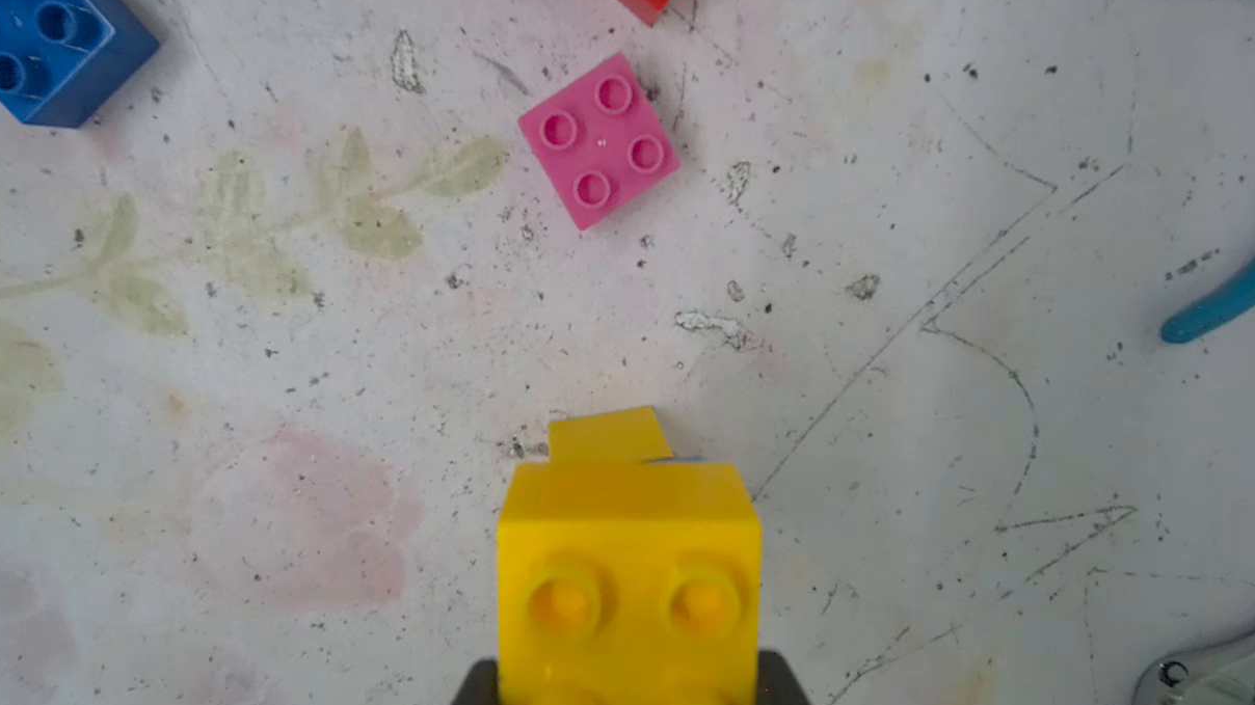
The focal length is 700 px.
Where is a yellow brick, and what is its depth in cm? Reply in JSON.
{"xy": [628, 544], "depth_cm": 8.4}
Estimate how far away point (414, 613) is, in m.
0.22
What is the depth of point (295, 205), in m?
0.19
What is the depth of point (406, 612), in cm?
21.5
